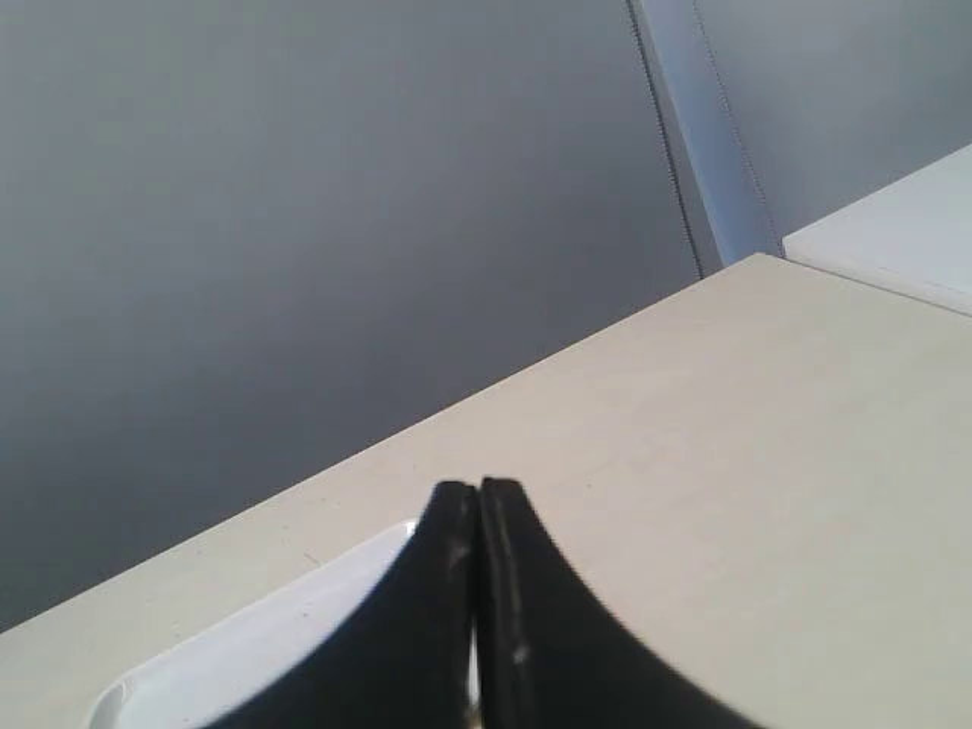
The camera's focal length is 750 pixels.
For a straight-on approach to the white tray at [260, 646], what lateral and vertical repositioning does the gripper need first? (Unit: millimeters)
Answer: The offset is 145 millimetres to the left and 299 millimetres down.
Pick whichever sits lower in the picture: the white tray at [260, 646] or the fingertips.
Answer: In the picture, the white tray at [260, 646] appears lower than the fingertips.
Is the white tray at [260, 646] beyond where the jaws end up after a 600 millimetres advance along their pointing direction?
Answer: no
